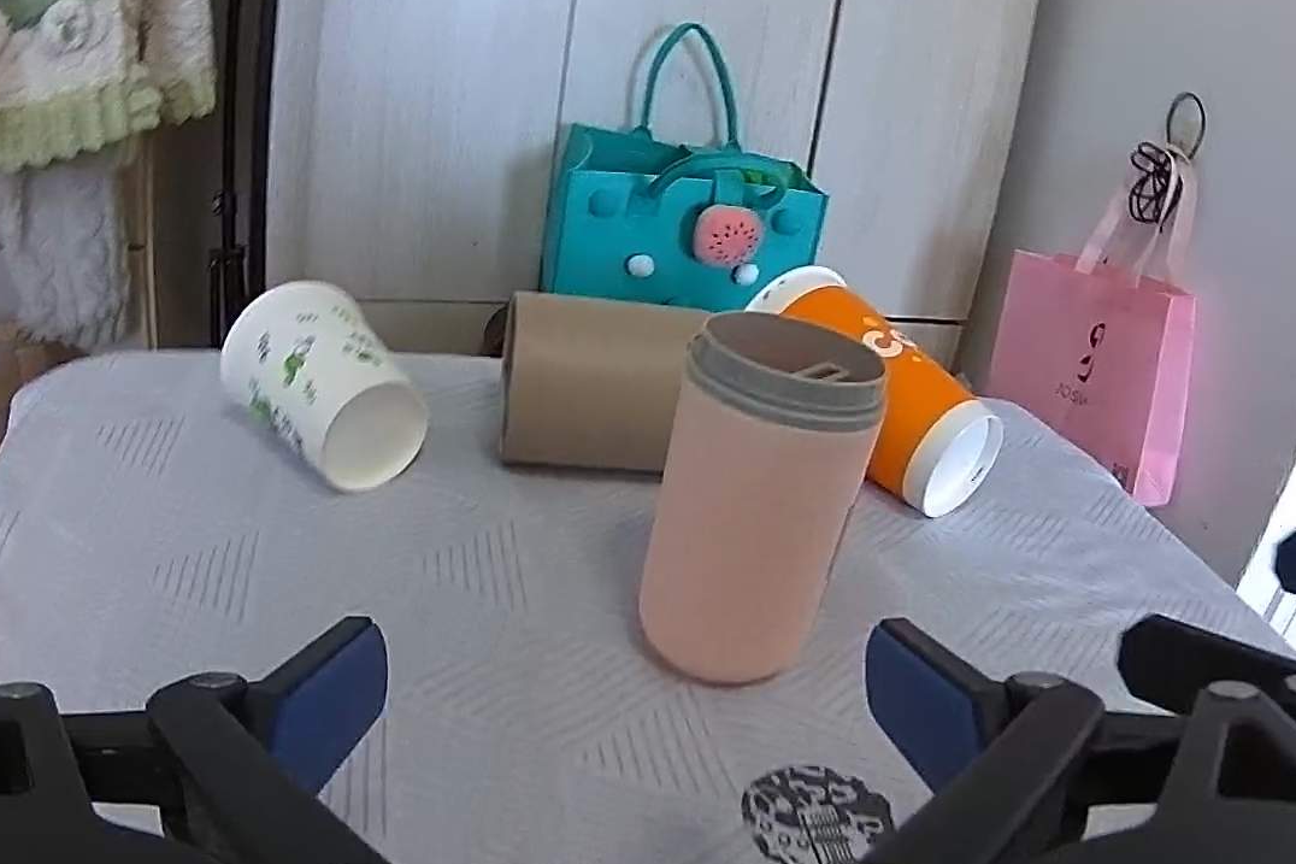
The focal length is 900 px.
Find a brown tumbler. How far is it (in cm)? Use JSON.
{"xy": [594, 398], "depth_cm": 37.8}
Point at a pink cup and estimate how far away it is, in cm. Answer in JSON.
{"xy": [757, 509], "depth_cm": 25.8}
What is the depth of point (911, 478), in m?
0.407
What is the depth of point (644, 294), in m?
0.973
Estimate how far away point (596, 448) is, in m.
0.391
